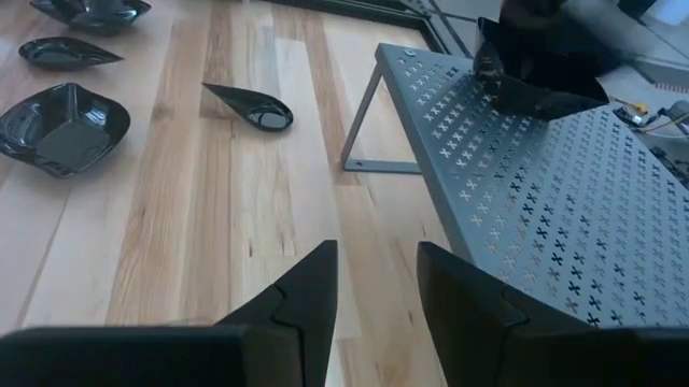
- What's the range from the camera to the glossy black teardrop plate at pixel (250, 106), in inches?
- Somewhere near 15 inches.
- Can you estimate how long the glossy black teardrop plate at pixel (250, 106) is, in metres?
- It measures roughly 0.10 metres.
